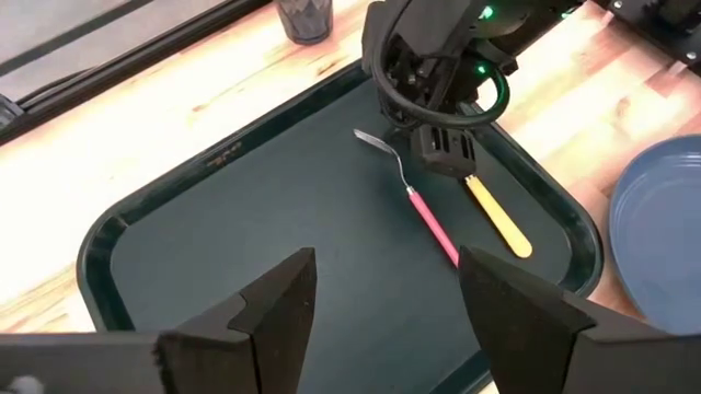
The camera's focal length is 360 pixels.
Q: Left or right: which way must the jaws travel to line up with the tray at (x=290, y=187)?
A: Going by the photo, left.
Q: Tool tip moves 0.17 meters along its heading. Still short of the tray at (x=290, y=187) afterwards? Reply YES or NO.
A: YES.
